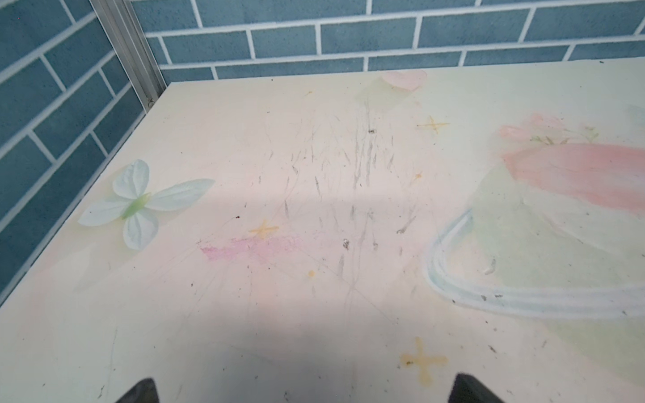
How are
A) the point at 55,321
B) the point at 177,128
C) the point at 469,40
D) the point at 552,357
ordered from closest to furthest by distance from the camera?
the point at 552,357
the point at 55,321
the point at 177,128
the point at 469,40

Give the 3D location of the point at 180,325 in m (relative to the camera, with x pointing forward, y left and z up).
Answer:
(0.186, 0.092, -0.075)

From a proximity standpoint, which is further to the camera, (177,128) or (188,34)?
(188,34)

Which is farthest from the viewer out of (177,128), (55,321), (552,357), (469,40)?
(469,40)

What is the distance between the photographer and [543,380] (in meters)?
0.159

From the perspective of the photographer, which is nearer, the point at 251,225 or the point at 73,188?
the point at 251,225

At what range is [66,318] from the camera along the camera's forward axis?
193 mm

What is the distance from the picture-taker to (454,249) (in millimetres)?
214

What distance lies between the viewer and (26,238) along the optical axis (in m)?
0.285

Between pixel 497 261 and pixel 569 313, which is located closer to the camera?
pixel 569 313

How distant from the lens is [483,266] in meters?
0.204

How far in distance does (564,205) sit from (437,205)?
8.9 cm

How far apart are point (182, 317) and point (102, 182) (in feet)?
0.587

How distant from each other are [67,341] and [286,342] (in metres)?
0.146

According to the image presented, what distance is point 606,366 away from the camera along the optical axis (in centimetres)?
16.3

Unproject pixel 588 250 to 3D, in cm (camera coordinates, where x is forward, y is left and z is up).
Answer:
(20.9, -17.4, -3.1)

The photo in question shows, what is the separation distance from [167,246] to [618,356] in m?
0.289

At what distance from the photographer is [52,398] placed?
0.160 m

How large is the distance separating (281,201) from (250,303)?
0.087 m

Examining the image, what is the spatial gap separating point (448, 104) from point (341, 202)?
0.173 metres

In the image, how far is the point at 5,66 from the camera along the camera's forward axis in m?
0.276

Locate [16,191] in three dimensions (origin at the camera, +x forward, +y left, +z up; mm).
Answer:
(280, 306, 10)

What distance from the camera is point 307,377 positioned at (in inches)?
6.42
